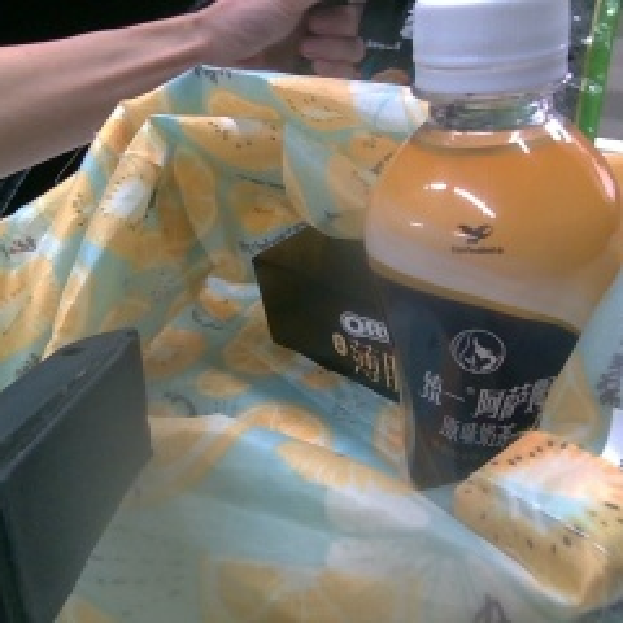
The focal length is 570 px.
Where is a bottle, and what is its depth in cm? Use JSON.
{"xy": [497, 237], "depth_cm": 10.9}
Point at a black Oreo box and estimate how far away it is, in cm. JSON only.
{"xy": [325, 315], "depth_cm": 25.5}
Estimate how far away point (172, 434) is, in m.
0.08
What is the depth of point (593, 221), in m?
0.11
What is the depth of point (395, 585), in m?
0.09
